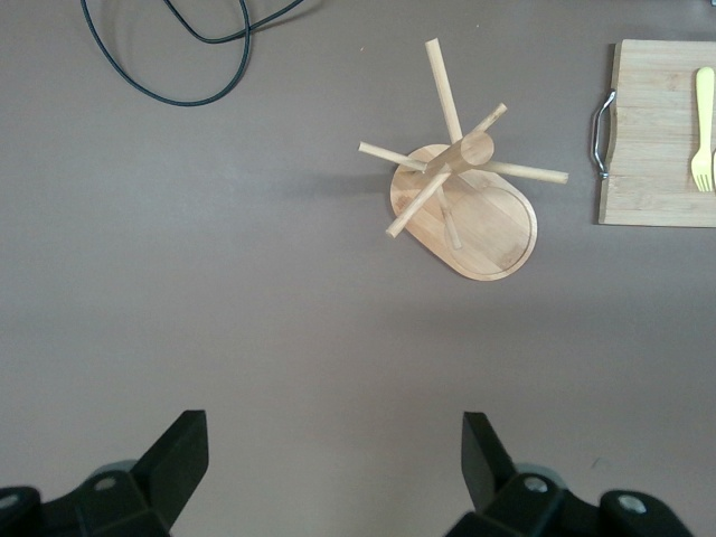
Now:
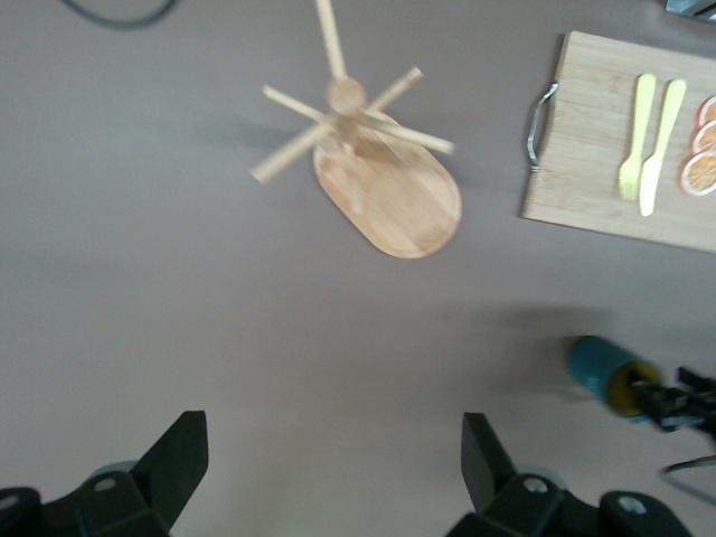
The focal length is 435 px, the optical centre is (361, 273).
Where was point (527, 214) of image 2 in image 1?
[603, 220]
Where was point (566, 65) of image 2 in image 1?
[622, 72]
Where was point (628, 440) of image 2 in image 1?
out of view
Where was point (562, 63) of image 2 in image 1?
[617, 71]
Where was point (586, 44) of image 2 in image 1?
[639, 49]
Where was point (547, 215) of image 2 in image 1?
[624, 218]
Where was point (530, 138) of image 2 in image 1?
[596, 147]
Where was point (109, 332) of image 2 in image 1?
[212, 392]
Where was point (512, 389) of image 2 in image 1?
[612, 395]
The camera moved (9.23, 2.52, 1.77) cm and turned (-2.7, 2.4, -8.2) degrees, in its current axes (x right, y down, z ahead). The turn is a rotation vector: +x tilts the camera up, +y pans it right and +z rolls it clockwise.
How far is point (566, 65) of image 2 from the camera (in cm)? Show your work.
Match in image 1: (622, 72)
Lens distortion: small
Without the rotation = (622, 72) rotated by (2.7, -2.4, 8.2) degrees = (630, 90)
Disparity in x = 630 - 566 = 64 px
Pixels from centre = 630 - 361 = 269 px
Depth = (focal length × move right - pixels from centre × move ahead) / disparity = (435 × 9.23 - 269 × 1.77) / 64 = (4015.05 - 476.13) / 64 = 3538.92 / 64 = 55.3 cm
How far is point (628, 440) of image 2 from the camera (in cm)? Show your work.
Match in image 1: out of view, so can't triangulate
Estimated depth ≈ 66.3 cm
